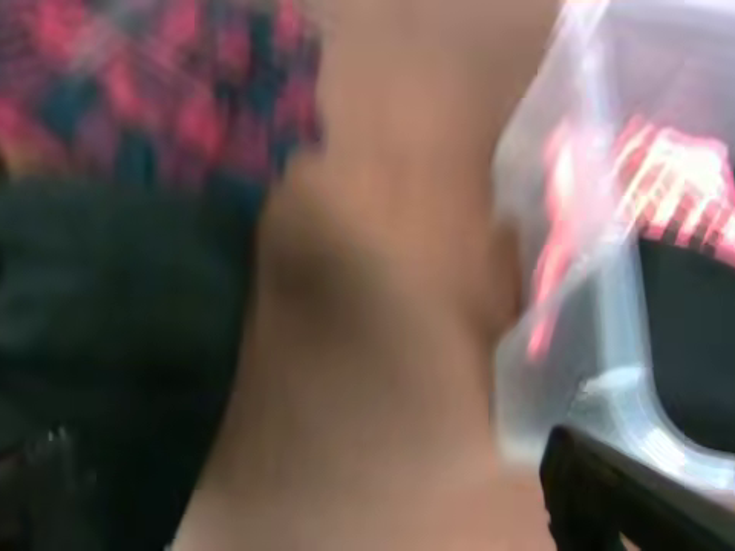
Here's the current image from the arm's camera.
Up or down, and how much, to bring the fingers in line with the plaid cloth located at (150, 92) in the wrist camera picture?
Answer: Target offset 0.041 m up.
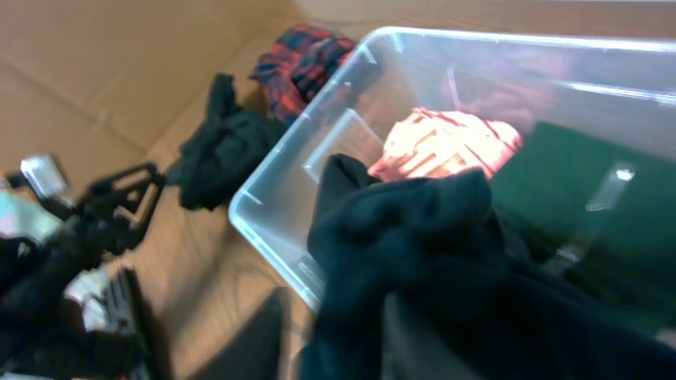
Up or down, and how much, to bring the fingers in line with the container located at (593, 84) in the wrist camera picture?
Answer: Target offset 0.036 m up.
